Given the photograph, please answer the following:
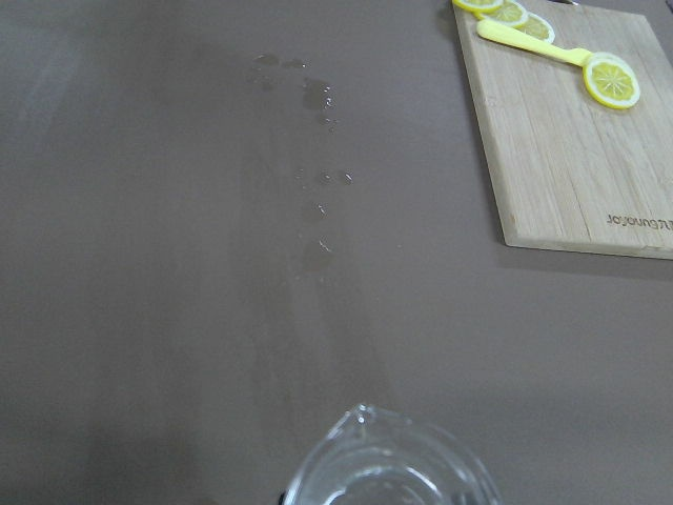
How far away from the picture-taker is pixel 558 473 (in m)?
0.299

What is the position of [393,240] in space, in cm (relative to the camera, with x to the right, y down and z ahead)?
(4.2, -0.8, 36.4)

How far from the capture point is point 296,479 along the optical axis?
0.268 metres

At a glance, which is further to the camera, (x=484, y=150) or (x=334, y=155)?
(x=484, y=150)

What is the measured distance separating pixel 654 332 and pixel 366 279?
0.733ft

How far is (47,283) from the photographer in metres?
0.300

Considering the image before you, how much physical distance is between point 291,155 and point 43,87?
198 mm

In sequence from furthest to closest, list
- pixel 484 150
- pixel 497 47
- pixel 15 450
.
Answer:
pixel 497 47, pixel 484 150, pixel 15 450

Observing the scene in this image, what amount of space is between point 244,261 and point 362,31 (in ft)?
0.940

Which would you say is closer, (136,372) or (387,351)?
(136,372)

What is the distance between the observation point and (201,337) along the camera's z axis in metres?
0.301

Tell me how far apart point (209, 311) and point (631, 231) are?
13.10 inches

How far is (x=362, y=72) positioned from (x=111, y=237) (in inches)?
10.57

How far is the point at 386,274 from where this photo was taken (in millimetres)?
348

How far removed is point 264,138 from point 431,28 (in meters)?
0.241

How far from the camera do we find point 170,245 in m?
0.328

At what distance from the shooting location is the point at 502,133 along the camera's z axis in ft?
1.386

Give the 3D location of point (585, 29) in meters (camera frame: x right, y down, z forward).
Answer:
(0.270, -0.242, 0.530)

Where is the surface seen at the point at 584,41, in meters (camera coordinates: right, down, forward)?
(0.263, -0.224, 0.518)

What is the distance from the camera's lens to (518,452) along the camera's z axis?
0.987ft

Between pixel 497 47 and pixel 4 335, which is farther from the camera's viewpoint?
pixel 497 47

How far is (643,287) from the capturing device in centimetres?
38.5

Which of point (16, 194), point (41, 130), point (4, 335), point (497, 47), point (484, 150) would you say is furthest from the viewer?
point (497, 47)
